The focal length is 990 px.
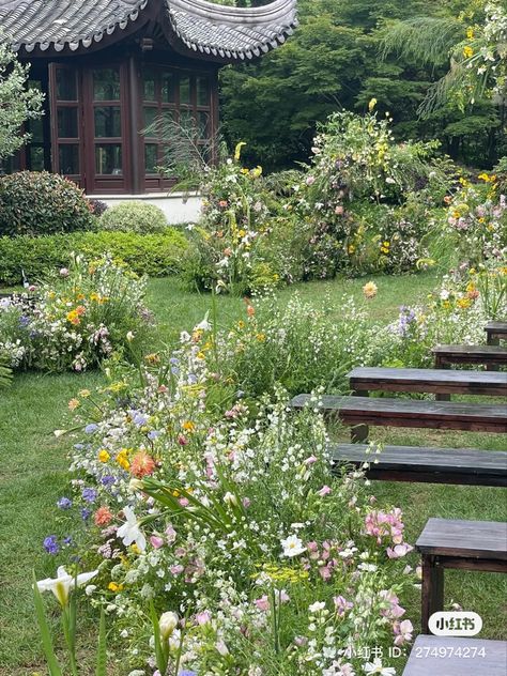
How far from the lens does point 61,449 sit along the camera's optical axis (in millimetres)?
5133

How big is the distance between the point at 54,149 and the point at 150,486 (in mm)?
15402

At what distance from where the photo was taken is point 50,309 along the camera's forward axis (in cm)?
679

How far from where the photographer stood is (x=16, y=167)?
18.2 meters

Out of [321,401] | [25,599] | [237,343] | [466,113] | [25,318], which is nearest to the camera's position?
[25,599]

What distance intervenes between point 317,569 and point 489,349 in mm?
2875

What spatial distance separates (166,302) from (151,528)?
21.6ft

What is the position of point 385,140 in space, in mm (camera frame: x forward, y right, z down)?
(11664, 1556, -2325)

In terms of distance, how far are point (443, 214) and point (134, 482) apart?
10183 millimetres

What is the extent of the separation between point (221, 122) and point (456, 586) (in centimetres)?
2194

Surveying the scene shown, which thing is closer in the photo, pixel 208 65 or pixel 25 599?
pixel 25 599

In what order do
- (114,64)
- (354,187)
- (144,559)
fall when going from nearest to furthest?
(144,559), (354,187), (114,64)

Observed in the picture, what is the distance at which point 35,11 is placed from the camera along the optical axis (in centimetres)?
1791

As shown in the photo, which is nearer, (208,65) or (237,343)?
(237,343)

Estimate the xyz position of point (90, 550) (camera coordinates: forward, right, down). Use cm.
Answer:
(331, -54, 71)

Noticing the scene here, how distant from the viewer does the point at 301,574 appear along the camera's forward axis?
2375mm

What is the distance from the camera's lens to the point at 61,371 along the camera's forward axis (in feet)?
22.4

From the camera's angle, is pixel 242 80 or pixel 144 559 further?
pixel 242 80

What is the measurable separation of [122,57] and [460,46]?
26.0 ft

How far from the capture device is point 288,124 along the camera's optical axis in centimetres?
2345

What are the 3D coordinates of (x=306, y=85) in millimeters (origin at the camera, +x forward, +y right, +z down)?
(22672, 1213, -5794)

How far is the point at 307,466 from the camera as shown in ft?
10.6

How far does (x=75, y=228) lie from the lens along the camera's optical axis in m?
13.4
